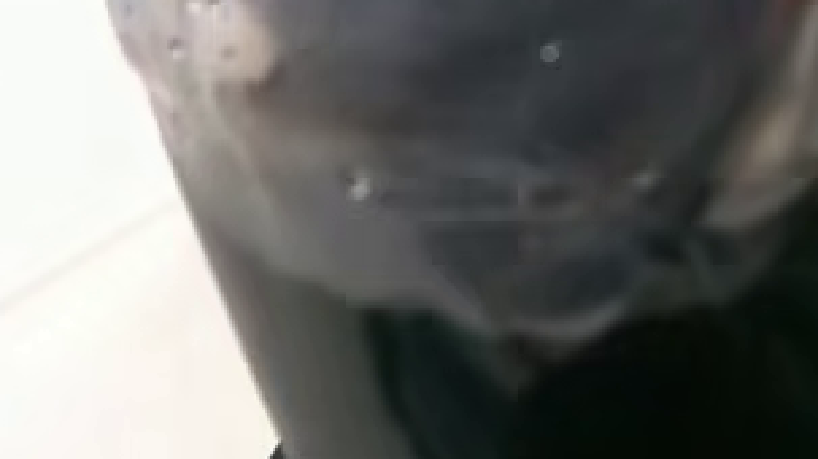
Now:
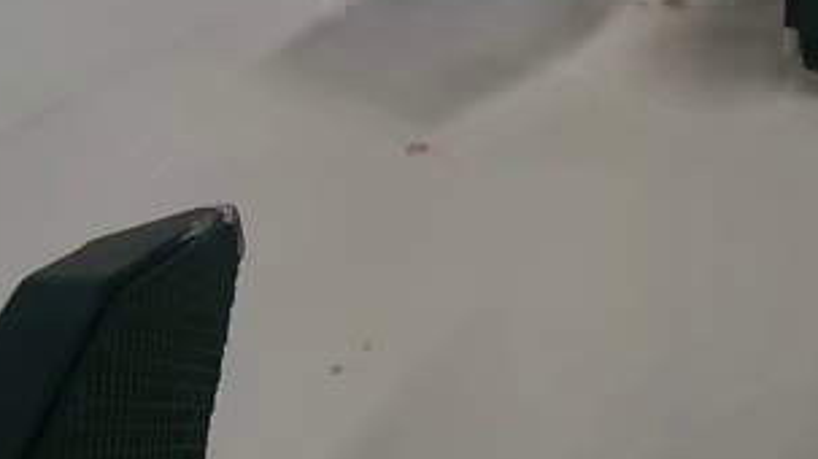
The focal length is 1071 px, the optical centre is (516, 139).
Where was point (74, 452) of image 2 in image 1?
on the gripper
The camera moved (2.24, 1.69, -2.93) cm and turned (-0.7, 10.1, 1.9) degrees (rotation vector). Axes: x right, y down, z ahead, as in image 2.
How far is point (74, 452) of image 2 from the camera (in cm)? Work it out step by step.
Match in image 1: it moves with the camera, so can't triangulate
Depth ≈ 6.7 cm
